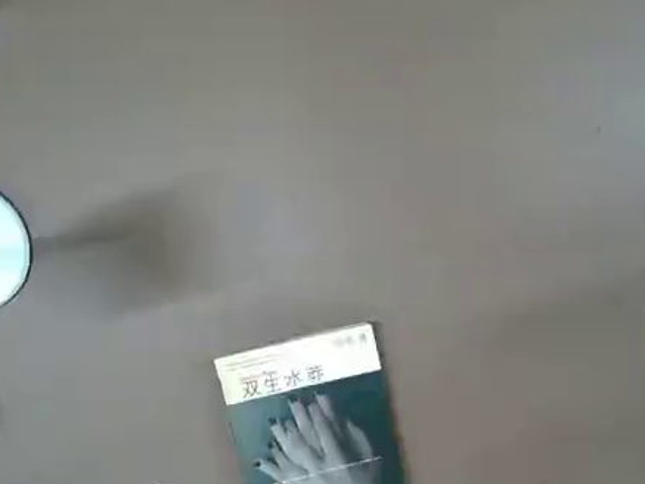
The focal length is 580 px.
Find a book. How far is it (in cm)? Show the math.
Location: (312, 421)
Endpoints: (237, 453), (393, 416)
Size in pixels = √((393 - 237)² + (453 - 416)²) = 160 px
Physical size ≈ 16.6 cm
Depth = focal length · physical size / size in pixels = 580 · 16.6 / 160 = 60.2 cm
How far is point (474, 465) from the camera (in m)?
0.63
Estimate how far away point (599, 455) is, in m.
0.62
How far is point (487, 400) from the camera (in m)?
0.62
